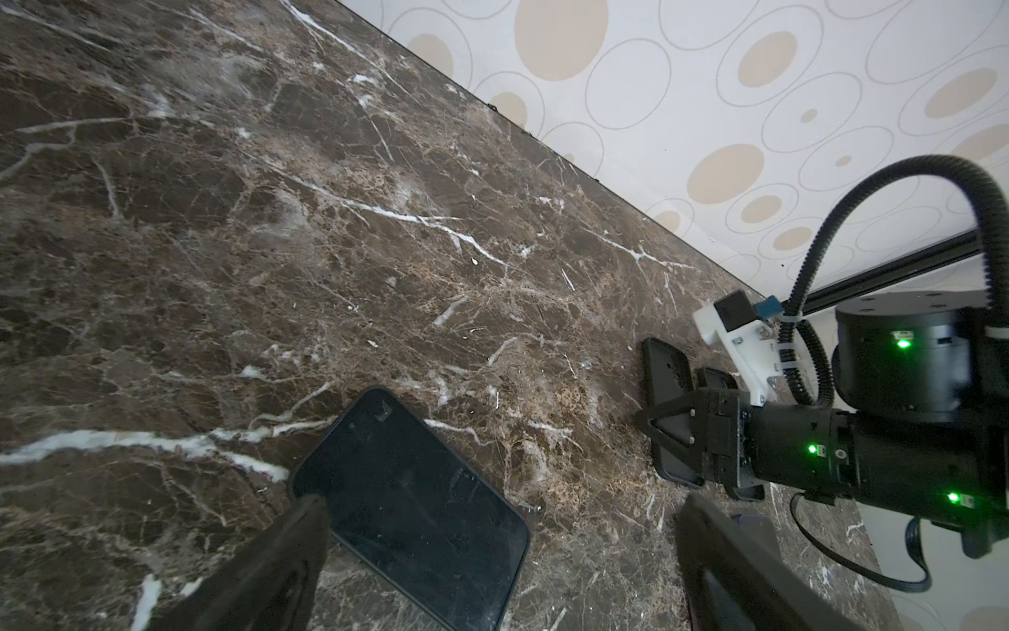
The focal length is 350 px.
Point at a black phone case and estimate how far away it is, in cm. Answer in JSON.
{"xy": [373, 388], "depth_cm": 22.0}
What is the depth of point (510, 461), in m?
0.267
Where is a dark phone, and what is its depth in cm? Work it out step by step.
Pixel: (425, 522)
Edges: (327, 433), (509, 594)
Span in pixels = sqrt((509 - 327)**2 + (594 - 433)**2) = 243 px
Actual span ~ 14.7 cm
Depth = focal length * actual span / span in pixels = 350 * 14.7 / 243 = 21.2 cm
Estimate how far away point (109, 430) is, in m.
0.161
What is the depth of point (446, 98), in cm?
39.2
